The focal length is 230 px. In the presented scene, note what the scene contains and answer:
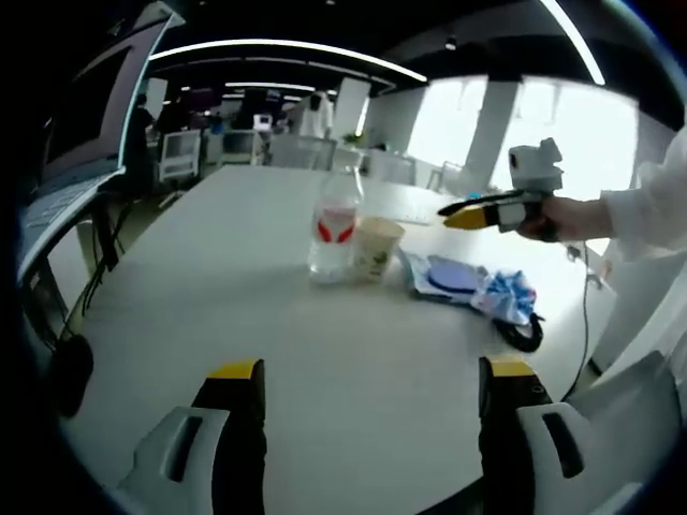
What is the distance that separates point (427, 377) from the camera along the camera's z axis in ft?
0.693

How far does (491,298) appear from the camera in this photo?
0.306 metres

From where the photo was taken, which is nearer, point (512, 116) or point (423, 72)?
point (512, 116)

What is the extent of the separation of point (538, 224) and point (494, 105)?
10.883ft

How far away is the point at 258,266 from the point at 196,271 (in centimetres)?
9.4

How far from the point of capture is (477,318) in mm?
318

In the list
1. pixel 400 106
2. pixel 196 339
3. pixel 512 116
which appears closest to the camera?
pixel 196 339

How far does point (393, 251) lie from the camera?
320mm

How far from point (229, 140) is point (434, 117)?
3511 millimetres

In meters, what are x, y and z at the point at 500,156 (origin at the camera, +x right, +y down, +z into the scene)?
(1.761, -1.392, 2.343)

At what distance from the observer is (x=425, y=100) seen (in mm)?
3649

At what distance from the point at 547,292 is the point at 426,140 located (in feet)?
13.696

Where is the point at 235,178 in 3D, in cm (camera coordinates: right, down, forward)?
(-46.6, -30.5, 68.5)

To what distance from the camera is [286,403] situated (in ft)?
0.511

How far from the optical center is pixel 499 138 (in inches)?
90.41

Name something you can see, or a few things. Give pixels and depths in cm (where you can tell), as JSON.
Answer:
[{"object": "white worktop", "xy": [215, 279], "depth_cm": 25.6}, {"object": "blue wipes packet", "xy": [446, 281], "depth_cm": 36.9}, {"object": "paper cup", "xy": [374, 246], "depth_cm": 30.0}, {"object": "crumpled blue tissue pack", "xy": [508, 297], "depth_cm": 28.5}, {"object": "clear water bottle", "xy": [334, 223]}, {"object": "black coiled cable", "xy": [521, 330]}]

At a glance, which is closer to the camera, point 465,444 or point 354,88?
point 465,444

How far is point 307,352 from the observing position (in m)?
0.208
